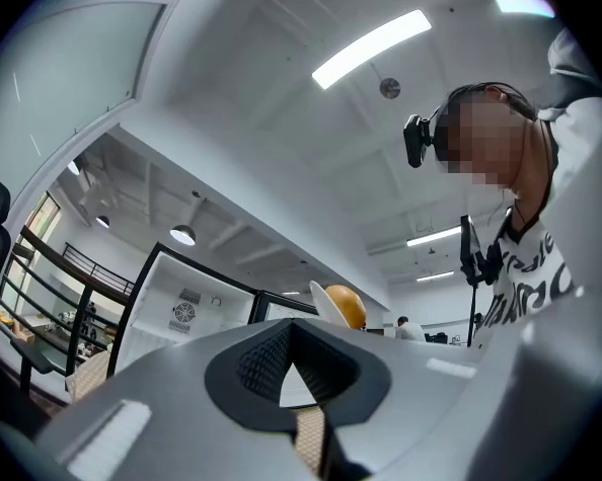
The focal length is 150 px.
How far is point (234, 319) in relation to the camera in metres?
0.533

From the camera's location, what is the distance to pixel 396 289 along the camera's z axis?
5250mm

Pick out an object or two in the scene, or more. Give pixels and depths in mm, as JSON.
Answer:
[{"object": "plate", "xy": [322, 298], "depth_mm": 210}]

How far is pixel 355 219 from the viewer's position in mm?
3460

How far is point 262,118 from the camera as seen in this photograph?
1938mm

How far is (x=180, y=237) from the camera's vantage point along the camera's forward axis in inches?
88.37

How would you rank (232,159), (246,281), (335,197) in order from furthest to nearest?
(246,281)
(335,197)
(232,159)

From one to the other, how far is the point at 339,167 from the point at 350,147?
41.3cm

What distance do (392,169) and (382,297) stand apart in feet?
12.507

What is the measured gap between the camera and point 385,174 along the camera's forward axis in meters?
2.465

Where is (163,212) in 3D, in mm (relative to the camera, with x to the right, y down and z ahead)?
(-3616, -787, 3177)

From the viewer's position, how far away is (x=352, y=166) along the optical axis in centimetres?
248.8

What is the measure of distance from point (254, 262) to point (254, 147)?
3633 millimetres

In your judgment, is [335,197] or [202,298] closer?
[202,298]

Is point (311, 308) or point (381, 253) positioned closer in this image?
point (311, 308)

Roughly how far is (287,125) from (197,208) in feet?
8.908

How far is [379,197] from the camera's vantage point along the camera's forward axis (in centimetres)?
288.0

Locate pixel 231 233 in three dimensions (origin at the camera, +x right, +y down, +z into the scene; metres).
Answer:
(-1.918, -0.206, 3.997)
